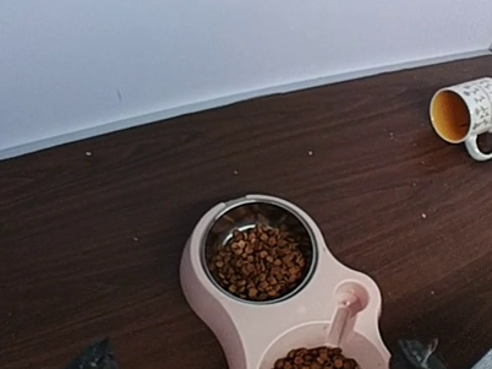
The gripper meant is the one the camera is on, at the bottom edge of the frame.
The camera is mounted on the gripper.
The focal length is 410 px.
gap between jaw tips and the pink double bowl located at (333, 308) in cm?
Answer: 29.6
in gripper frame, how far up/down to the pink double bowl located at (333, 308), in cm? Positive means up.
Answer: -19.6
